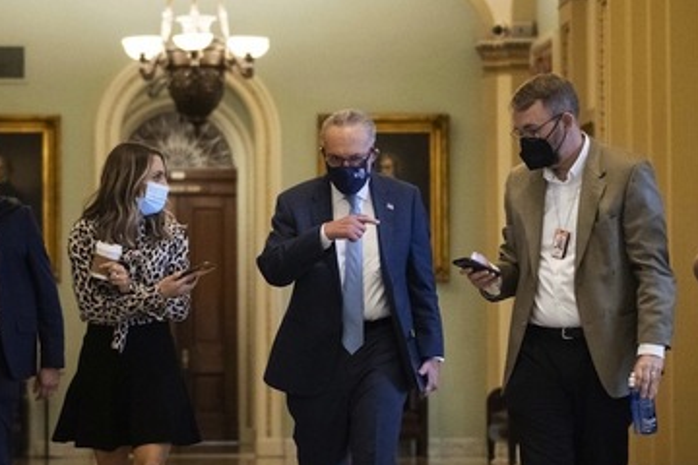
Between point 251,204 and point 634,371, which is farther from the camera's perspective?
point 251,204

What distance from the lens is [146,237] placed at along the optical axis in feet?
21.6

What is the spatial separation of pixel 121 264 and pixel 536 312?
1.23 meters

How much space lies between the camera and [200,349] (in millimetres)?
21775

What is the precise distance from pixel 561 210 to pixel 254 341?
15.2 m

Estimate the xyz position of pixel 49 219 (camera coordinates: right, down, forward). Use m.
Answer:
(-2.77, -0.12, 20.78)

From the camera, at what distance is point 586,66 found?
1618 cm

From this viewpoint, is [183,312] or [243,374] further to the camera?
[243,374]

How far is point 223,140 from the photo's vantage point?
21792 millimetres

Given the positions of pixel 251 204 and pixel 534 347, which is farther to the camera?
pixel 251 204

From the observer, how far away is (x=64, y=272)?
68.1ft

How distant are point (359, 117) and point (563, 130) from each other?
29.6 inches

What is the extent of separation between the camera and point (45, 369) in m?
7.47

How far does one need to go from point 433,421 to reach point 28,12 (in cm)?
538

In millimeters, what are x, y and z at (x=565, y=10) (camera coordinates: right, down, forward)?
(1597, -1640, 16581)

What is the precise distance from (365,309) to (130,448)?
0.81 meters

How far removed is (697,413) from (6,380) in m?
7.48

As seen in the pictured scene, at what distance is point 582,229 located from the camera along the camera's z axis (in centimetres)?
613

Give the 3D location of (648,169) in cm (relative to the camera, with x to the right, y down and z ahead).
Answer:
(83, -17, 620)

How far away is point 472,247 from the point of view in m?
21.2

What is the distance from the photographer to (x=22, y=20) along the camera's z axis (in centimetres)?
2101
